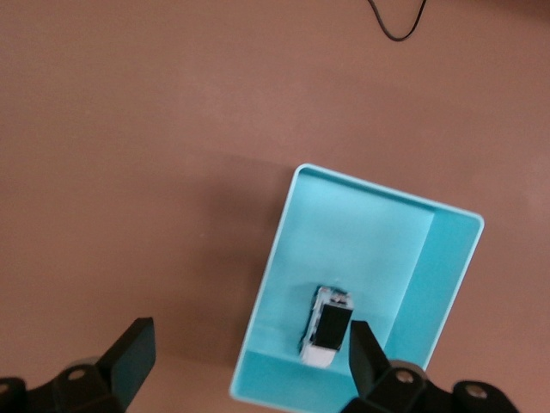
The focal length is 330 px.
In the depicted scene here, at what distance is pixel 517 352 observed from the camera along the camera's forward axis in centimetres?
54.1

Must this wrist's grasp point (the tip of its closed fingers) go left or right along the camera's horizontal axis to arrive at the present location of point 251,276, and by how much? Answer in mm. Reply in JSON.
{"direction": "left", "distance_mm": 29}

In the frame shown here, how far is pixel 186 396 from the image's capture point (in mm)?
545

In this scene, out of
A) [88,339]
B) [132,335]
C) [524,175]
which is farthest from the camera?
[88,339]

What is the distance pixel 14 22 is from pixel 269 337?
575mm

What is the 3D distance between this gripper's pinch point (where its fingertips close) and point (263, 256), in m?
0.342

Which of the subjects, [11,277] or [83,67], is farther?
[11,277]

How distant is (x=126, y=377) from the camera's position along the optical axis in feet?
0.398

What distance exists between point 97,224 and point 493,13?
0.639m

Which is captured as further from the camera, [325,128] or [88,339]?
[88,339]

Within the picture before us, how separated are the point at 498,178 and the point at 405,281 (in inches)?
8.17

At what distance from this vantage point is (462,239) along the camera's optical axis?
0.420 meters

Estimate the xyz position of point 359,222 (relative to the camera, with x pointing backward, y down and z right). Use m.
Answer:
(-0.497, 0.022, 0.123)

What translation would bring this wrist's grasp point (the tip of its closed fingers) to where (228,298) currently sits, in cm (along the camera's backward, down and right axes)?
(-35.3, 8.2, -6.5)

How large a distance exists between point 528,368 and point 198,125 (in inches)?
25.86

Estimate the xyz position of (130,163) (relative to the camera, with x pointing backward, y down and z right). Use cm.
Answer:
(-47.9, -6.3, -21.2)

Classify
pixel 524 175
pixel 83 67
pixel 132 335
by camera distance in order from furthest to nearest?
pixel 524 175, pixel 83 67, pixel 132 335

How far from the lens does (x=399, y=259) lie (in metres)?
0.507

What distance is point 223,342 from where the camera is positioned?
529mm

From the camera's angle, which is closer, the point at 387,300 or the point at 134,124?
the point at 134,124

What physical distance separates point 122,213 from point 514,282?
2.017 feet

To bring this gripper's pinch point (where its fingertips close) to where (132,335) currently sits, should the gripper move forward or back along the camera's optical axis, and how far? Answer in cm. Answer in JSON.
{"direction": "back", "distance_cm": 3.2}

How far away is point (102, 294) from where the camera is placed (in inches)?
20.16

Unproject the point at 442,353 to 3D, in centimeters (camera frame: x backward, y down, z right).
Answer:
(-53.9, 23.7, 27.0)

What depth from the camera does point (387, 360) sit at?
0.381ft

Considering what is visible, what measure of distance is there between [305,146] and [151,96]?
22.7 centimetres

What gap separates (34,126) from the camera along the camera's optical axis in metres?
0.468
